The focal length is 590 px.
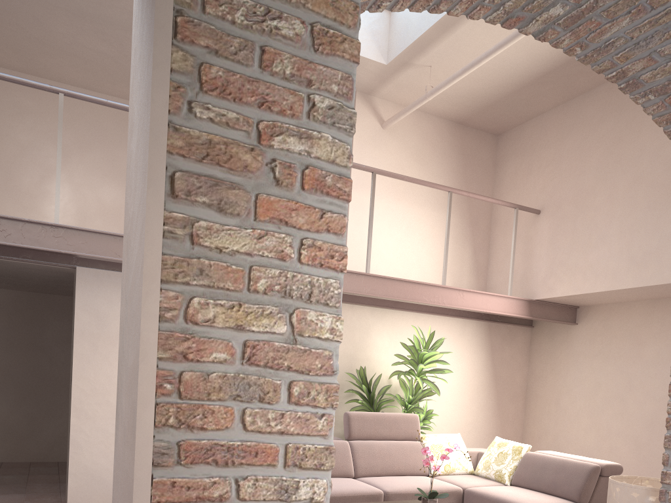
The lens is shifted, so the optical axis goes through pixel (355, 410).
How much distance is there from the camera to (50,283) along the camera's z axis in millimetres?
6074

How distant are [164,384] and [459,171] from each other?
6.51 m

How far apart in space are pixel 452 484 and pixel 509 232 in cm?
336

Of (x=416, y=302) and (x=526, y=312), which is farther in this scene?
(x=526, y=312)

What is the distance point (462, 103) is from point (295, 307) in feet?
19.7

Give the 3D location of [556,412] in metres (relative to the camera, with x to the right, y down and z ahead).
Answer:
(2.39, 0.03, 7.06)

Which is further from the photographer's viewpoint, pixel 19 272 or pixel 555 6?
pixel 19 272

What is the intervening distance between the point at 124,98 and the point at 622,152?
5380 mm

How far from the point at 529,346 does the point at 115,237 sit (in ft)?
16.5

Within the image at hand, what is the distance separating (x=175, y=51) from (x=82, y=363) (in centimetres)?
427

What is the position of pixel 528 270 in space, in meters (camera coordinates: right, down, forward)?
(1.92, -1.55, 6.59)

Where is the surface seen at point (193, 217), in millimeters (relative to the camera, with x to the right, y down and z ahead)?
(-330, -394, 1211)

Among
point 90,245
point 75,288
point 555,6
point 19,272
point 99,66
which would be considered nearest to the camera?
point 555,6

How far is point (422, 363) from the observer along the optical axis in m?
6.01

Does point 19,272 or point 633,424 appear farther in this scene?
point 633,424

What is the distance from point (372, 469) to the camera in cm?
526

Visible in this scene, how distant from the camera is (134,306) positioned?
4.16 ft

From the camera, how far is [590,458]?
197 inches

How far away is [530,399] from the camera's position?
24.4 feet

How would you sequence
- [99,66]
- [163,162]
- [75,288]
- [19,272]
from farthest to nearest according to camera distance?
[99,66]
[19,272]
[75,288]
[163,162]

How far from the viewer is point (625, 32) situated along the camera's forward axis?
200 centimetres

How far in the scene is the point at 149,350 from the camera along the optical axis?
1188mm

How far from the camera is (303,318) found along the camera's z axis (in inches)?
52.6
